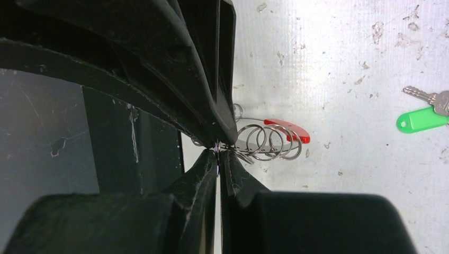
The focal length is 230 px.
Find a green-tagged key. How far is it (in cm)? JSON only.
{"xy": [420, 120], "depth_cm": 24.0}
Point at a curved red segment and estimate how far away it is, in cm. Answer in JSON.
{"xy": [303, 134], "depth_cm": 26.7}
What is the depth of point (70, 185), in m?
0.35
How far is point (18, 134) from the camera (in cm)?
35.1
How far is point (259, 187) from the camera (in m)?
0.09
